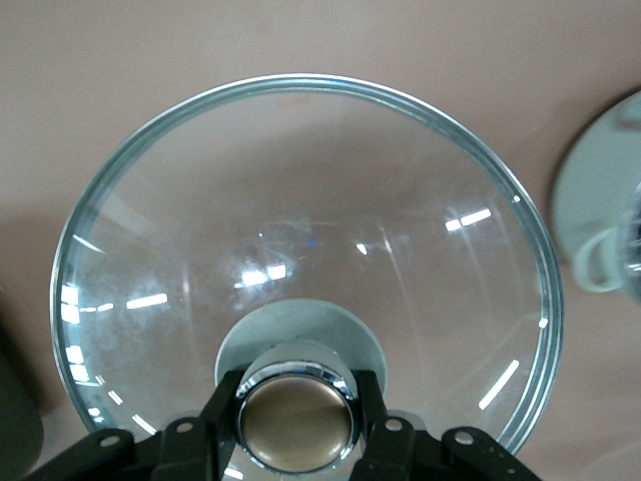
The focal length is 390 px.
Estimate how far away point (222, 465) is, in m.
0.127
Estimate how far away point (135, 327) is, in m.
0.179
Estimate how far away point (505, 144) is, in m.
0.455
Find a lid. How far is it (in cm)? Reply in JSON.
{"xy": [158, 237], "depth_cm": 18.5}
